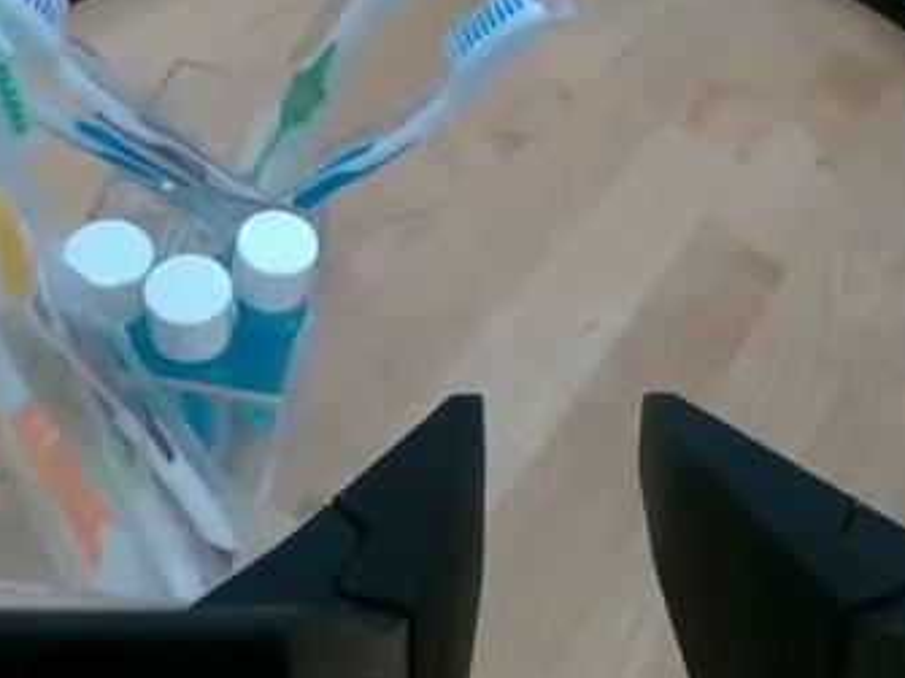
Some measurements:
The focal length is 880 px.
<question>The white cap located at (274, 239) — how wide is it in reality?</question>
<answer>0.020 m</answer>
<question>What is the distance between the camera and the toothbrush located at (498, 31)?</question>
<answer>0.215 m</answer>
